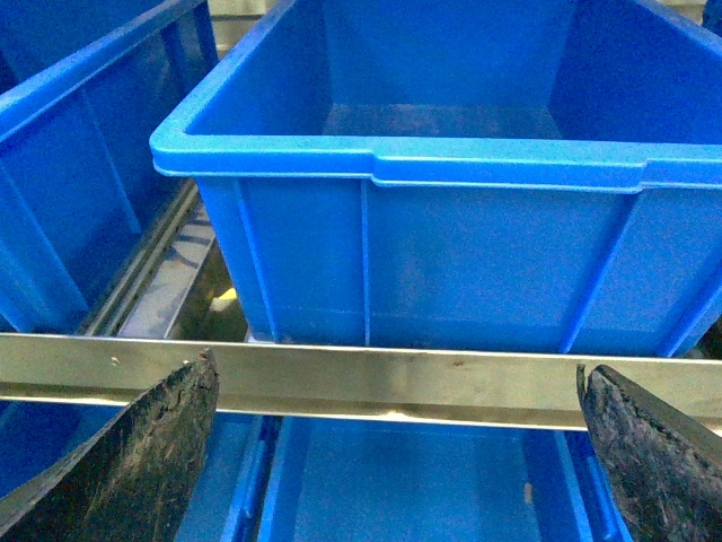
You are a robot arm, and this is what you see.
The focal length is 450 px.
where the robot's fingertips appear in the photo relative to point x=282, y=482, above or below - Above
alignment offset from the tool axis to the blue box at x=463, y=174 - Right 4 centimetres, up 1 centimetre
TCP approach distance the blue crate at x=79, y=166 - 26 centimetres
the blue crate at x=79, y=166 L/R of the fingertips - Left
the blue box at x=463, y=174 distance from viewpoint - 20 centimetres
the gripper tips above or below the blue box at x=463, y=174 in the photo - Below
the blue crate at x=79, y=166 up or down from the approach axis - Down
